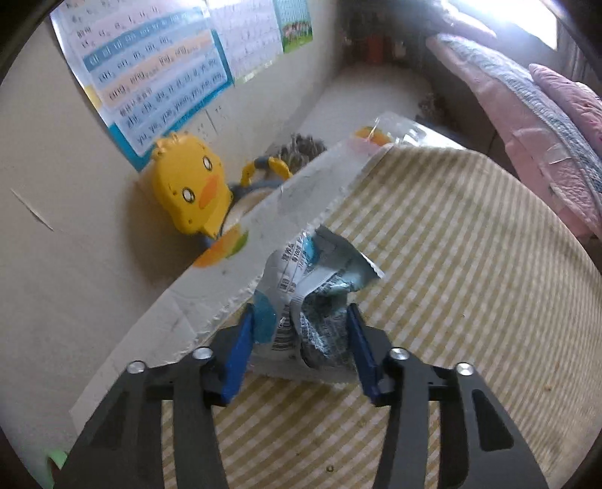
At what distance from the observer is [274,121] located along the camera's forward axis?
2.606ft

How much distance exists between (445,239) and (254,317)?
14.2 cm

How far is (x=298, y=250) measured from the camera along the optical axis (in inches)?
4.57

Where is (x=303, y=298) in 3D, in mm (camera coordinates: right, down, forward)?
(1, 21, 105)

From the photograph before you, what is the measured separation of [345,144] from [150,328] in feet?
0.813

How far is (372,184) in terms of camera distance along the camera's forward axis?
17.5 cm

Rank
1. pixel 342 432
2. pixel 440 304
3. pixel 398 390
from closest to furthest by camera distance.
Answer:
pixel 398 390, pixel 342 432, pixel 440 304

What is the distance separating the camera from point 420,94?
1.112 m

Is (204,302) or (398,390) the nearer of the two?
(398,390)

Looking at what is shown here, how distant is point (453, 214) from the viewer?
0.156 m

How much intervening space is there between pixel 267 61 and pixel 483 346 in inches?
36.83

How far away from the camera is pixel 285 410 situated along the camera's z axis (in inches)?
4.41

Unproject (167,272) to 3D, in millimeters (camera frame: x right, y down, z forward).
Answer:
(-331, 49, 500)

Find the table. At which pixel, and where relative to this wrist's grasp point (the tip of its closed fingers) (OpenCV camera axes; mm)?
(470, 263), offset (123, -27, 6)

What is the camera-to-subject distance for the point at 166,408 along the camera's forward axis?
0.378 ft

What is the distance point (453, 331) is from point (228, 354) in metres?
0.131

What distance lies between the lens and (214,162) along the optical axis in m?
0.475

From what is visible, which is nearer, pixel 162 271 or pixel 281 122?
pixel 162 271
